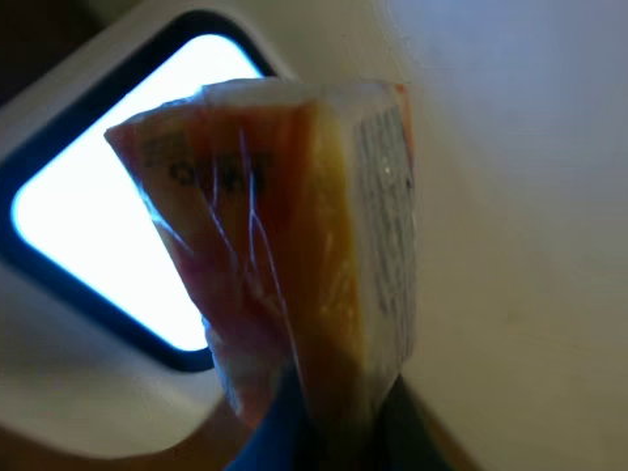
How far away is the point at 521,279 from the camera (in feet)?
0.696

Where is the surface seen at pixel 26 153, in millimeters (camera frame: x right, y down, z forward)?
(-62, -18, 95)

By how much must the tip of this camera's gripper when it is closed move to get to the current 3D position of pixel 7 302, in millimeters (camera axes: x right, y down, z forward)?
(-73, -20, 2)

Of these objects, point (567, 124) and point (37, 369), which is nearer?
point (37, 369)

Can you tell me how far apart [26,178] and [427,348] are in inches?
9.94

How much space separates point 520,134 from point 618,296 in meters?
0.103

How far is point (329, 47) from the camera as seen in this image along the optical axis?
16.6cm

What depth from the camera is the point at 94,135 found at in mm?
103

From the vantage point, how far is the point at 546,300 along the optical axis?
0.709 feet

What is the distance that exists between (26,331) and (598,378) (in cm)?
28.4

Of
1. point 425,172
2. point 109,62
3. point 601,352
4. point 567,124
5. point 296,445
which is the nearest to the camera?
point 296,445

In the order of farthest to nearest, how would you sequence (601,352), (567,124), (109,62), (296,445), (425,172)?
(601,352)
(425,172)
(567,124)
(109,62)
(296,445)

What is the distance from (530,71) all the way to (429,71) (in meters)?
0.035

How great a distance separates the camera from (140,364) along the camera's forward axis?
0.113 meters

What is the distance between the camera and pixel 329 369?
73 mm

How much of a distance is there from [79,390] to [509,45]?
0.550ft

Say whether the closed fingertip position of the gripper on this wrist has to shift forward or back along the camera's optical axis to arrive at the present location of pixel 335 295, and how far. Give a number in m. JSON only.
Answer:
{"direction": "back", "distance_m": 0.024}

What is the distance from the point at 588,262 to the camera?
0.624 ft

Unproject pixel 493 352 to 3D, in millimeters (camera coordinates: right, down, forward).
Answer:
(114, 74, 263)

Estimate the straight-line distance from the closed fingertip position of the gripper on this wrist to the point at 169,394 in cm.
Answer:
5.1

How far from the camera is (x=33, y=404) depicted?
0.113m

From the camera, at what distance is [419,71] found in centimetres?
16.0

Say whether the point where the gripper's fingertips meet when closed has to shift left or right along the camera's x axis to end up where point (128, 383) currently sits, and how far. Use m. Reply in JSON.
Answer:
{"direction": "left", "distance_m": 0.053}

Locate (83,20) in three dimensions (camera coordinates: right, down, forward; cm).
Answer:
(-10.1, -9.4, 18.9)

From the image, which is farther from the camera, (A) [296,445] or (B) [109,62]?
(B) [109,62]

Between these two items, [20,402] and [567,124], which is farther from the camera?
[567,124]

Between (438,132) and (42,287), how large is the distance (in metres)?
0.147
